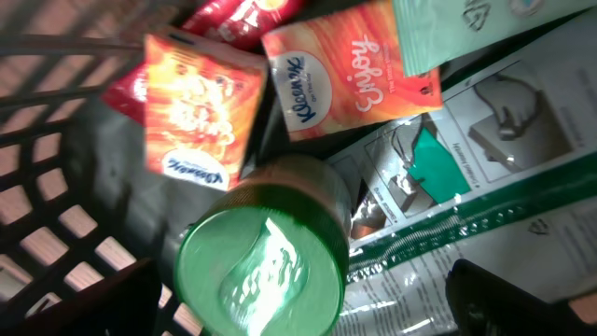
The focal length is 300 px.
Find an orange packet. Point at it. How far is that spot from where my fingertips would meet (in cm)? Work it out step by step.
Where the fingertips would meet: pixel (298, 275), depth ≈ 9.5 cm
Orange packet: pixel (206, 76), depth ≈ 13.0 cm
Forward = object depth - fingertip depth = 13.0 - 9.5 = 3.5 cm
Right of the fingertips ≈ -4.0 cm
Down from the fingertips ≈ -7.3 cm
Total distance = √(forward² + right² + down²) = √(3.5² + (-4.0)² + (-7.3)²) = 9.0 cm
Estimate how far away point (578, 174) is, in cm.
14.1
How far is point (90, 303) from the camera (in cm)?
6.8
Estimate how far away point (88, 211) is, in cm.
19.4
